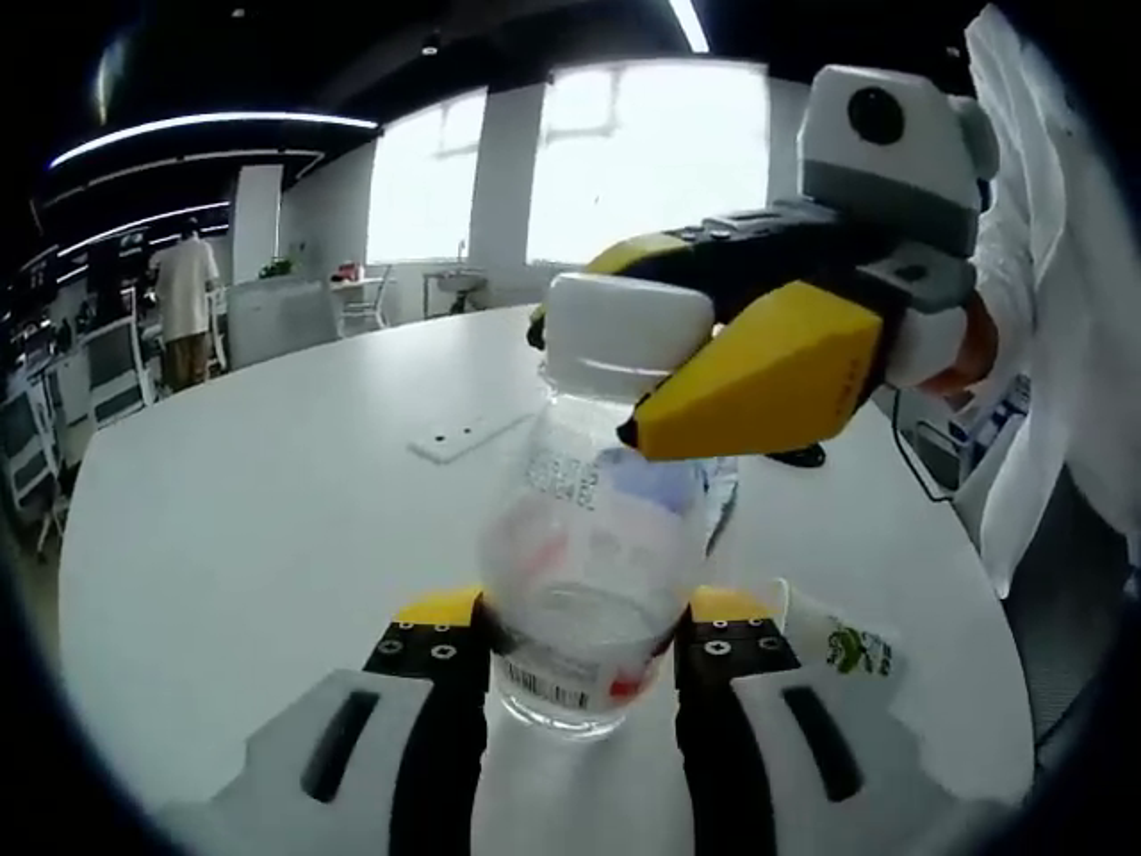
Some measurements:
**How broad is the white cap at 619,334, in cm?**
2.7 cm

**what depth is the white cap at 619,334 at
I need it in cm.**
6.1 cm

